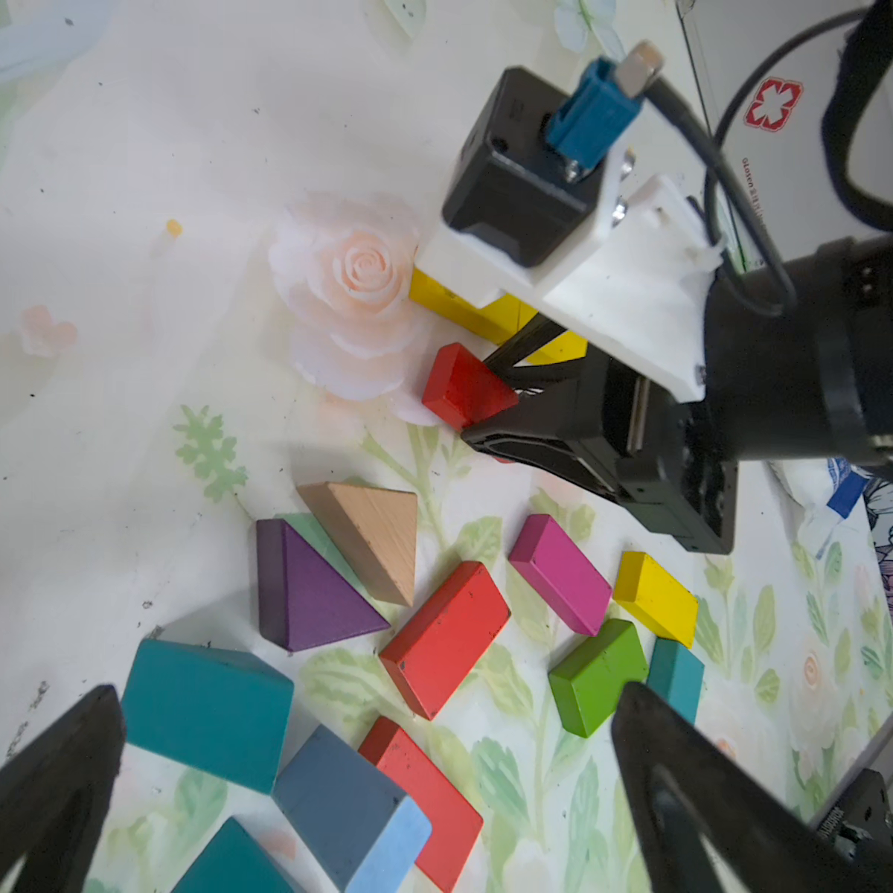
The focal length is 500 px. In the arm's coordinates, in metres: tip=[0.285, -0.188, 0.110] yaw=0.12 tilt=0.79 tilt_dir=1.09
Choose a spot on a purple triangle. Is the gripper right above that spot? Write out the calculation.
Purple triangle: pixel (309, 603)
Where the gripper would land: (233, 621)
Gap right in the image ≈ 0.018 m
Gap up in the image ≈ 0.008 m
Image right, in the arm's axes = (cos(yaw), sin(yaw)) = (cos(0.12), sin(0.12)) = (0.993, 0.120)
Image up, in the arm's axes = (-sin(yaw), cos(yaw)) = (-0.120, 0.993)
Move = gap right · image right + gap up · image up = 0.018 · (0.993, 0.120) + 0.008 · (-0.120, 0.993) = (0.017, 0.010) m
Goal = tip + move = (0.285, -0.188) + (0.017, 0.010) = (0.302, -0.178) m
Distance to move = √(0.017² + 0.010²) = 0.01972 m
Lined up (within 0.02 m)? 0.01972 < 0.02, so yes
